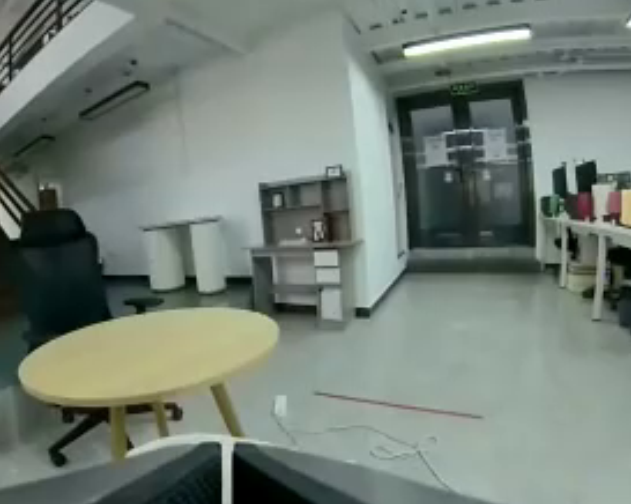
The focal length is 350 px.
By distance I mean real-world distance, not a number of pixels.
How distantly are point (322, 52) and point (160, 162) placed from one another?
2212 millimetres

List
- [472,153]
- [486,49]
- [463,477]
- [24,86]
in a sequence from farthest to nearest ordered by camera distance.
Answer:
[472,153] > [486,49] > [24,86] > [463,477]

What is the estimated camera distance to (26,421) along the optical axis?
4.106 ft

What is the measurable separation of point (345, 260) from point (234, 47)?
88.77 inches

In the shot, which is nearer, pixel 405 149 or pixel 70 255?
pixel 70 255

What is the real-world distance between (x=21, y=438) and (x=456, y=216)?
213.25 inches

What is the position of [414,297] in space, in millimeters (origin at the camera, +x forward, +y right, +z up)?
(3692, 1050, -461)

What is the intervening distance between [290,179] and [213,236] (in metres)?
0.91

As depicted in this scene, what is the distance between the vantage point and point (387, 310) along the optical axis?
329.7 cm

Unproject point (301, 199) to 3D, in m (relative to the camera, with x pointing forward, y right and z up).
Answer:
(3.258, -0.121, 0.485)

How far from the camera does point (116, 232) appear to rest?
167.99 inches

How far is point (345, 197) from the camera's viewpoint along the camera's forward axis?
3083mm

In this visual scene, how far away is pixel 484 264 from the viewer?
490.6 cm

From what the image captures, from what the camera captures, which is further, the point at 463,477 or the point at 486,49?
the point at 486,49

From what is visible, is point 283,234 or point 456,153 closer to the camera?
point 283,234

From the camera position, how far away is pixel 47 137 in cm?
398.7

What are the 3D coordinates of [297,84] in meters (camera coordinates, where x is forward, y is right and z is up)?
(3.115, -0.127, 1.556)

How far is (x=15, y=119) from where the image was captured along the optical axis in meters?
3.14

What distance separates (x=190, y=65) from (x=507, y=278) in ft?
14.81

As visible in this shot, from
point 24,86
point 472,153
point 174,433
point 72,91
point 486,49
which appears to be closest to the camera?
point 174,433

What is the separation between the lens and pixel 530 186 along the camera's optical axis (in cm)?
463.8

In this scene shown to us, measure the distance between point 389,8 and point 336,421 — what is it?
3.50 metres

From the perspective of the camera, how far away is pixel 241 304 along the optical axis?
3.06 metres
